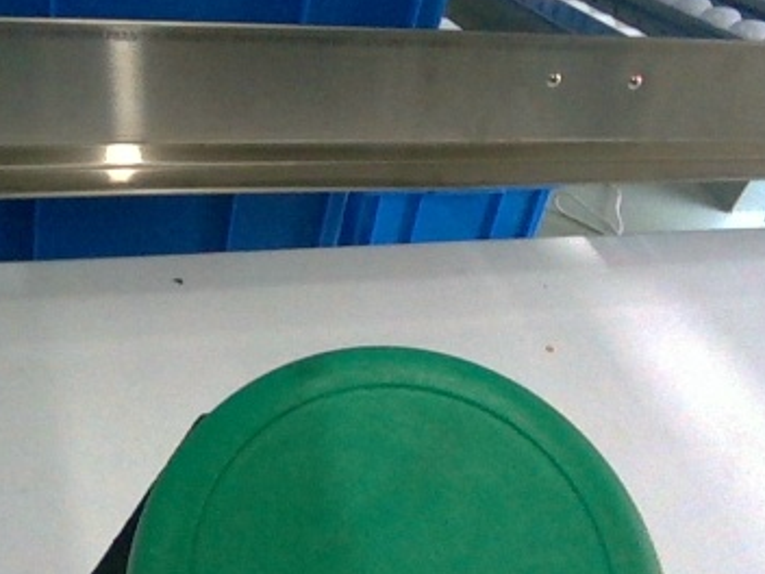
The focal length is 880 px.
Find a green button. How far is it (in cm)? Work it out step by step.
Location: (396, 557)
Opposite edges: (131, 550), (653, 550)
Size in the image = 653 − 131 = 522 px
Physical size ≈ 4.1 cm
Depth = focal length × physical size / size in the image = 880 × 4.1 / 522 = 6.9 cm
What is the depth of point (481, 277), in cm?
59.7
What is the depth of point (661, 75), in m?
0.53
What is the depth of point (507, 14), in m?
0.57
